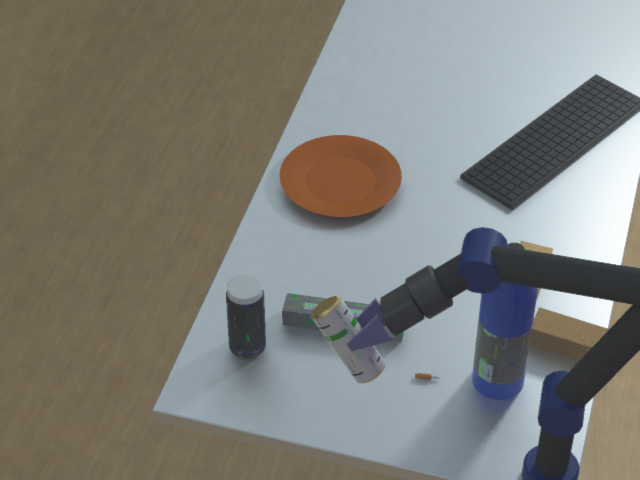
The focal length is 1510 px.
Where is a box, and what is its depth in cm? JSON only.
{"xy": [564, 334], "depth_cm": 256.3}
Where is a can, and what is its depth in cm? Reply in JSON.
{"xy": [341, 334], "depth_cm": 224.4}
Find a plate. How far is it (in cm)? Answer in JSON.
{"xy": [340, 175], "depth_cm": 290.7}
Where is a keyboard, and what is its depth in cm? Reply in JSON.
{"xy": [552, 142], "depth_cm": 295.8}
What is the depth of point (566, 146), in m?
2.949
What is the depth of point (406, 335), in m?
2.617
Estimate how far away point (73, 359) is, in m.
3.788
